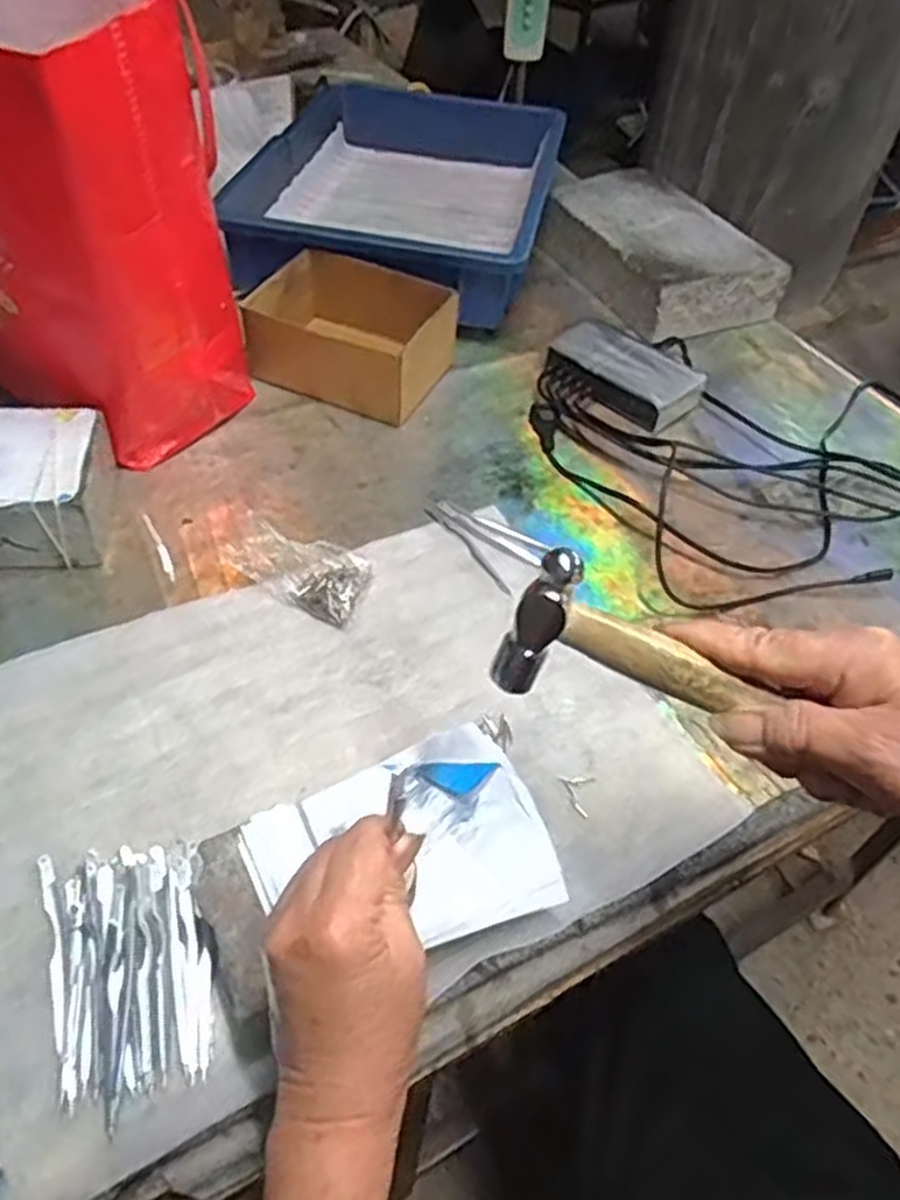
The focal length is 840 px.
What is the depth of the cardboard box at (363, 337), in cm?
74.2
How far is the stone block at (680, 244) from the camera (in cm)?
89.6
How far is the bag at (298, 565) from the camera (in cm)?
58.4
